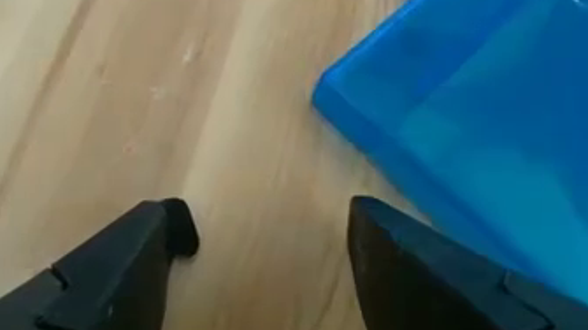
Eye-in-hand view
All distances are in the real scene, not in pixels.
[INFO] the spot at (360,116) to the spot at (567,165) straight line: 41 mm
[INFO] the spot at (392,313) depth estimate: 90 mm
[INFO] depth of the spot at (360,116): 115 mm
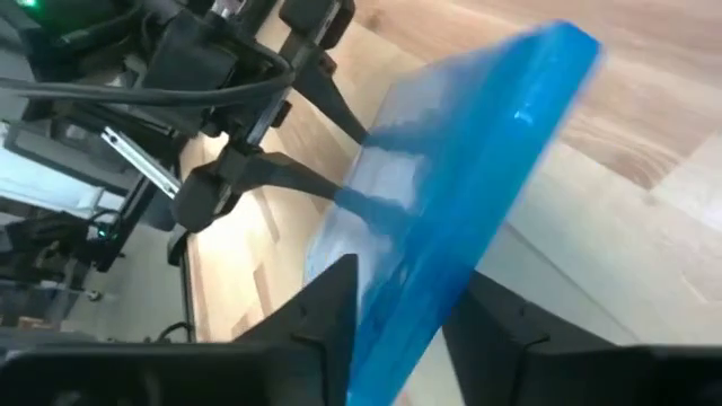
[INFO] the spot at (135,185) to the spot at (552,326) straight line: 752 mm
[INFO] the spot at (40,254) depth estimate: 611 mm
[INFO] depth of the spot at (552,326): 65 mm
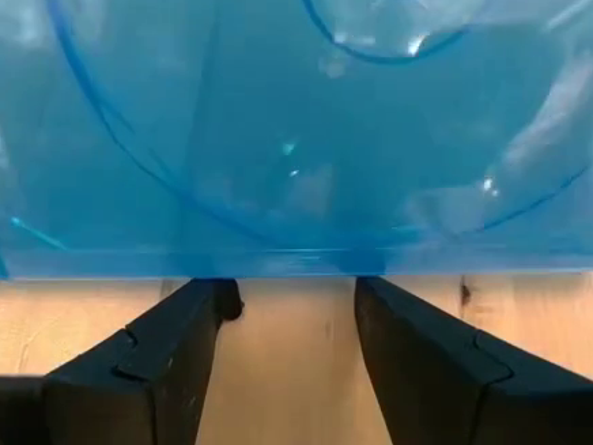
[INFO] the spot at (561,436) to the spot at (348,263) straight line: 76 mm
[INFO] the spot at (310,120) depth estimate: 120 mm
[INFO] depth of the spot at (561,436): 48 mm
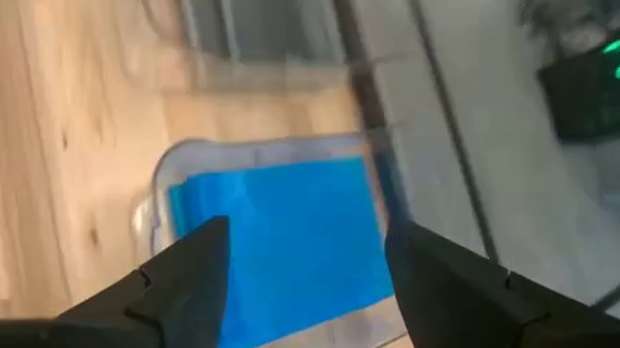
[INFO] the spot at (155,211) to the spot at (454,49) straight line: 2126 mm
[INFO] the spot at (156,50) depth estimate: 366 mm
[INFO] depth of the spot at (552,34): 2663 mm
